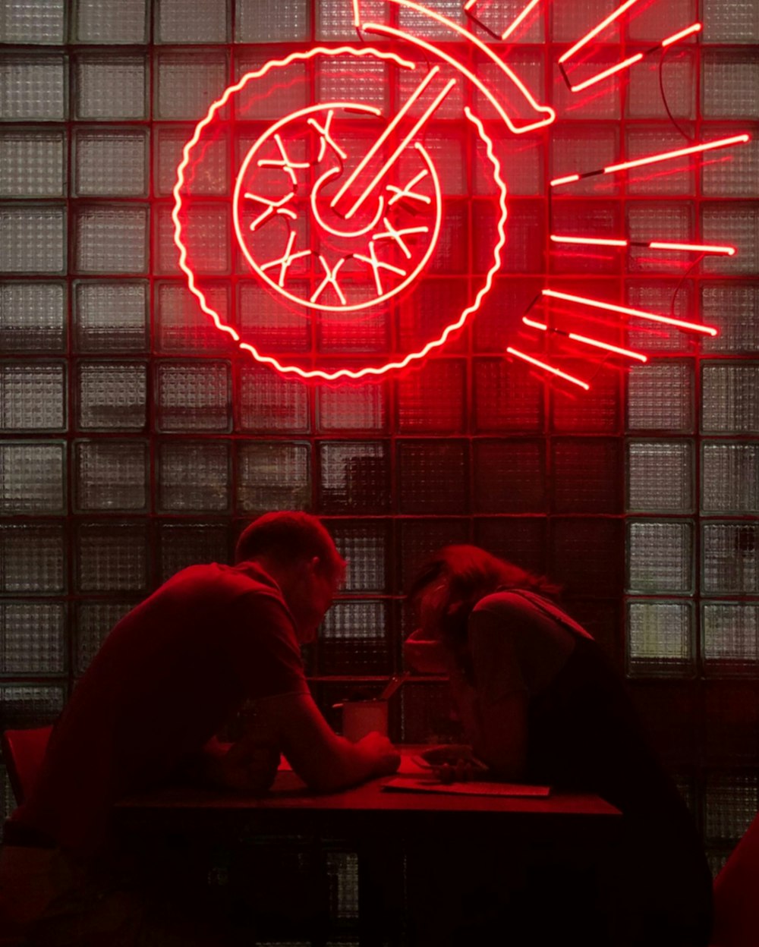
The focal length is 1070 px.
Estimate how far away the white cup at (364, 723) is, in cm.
309.6
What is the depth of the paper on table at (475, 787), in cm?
247.3
